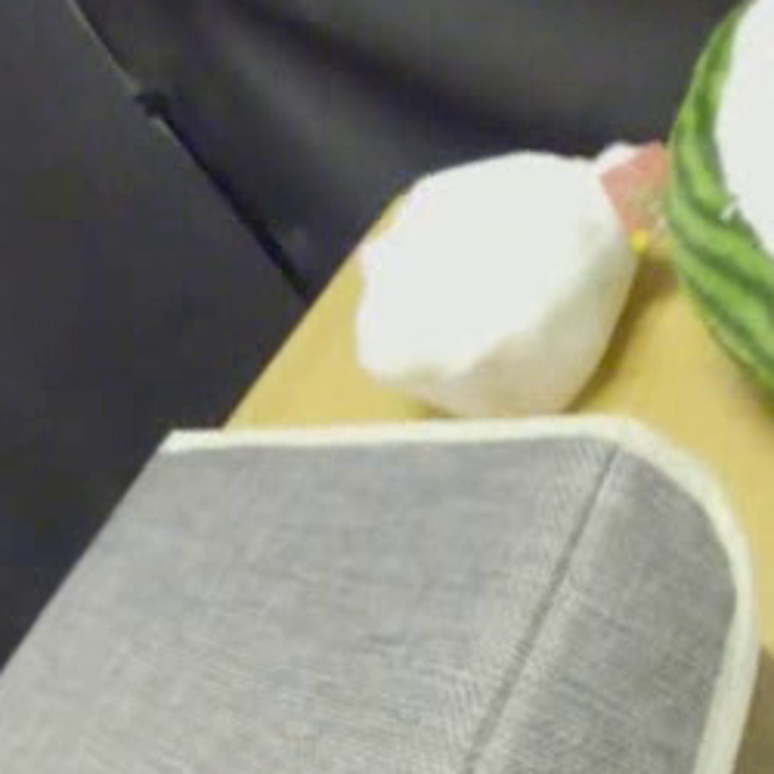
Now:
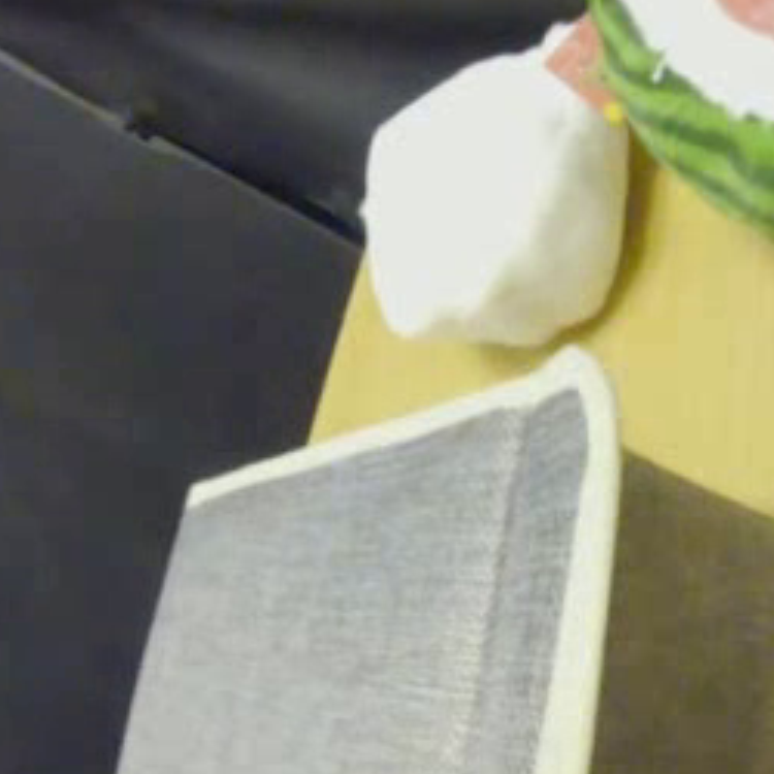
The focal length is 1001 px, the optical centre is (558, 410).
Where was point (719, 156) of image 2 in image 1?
[755, 301]
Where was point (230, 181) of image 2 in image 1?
[205, 182]
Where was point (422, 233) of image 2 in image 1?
[420, 290]
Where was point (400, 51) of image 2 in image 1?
[410, 120]
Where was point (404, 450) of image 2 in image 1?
[460, 449]
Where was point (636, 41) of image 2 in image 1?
[714, 179]
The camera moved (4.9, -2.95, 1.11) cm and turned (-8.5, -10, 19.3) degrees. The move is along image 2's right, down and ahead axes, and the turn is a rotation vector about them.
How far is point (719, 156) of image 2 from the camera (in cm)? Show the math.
In image 1: (755, 301)
Lens distortion: too large to triangulate
Estimated depth ≈ 32.5 cm
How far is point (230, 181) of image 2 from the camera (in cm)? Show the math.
In image 1: (205, 182)
Lens distortion: too large to triangulate
Estimated depth ≈ 100.2 cm
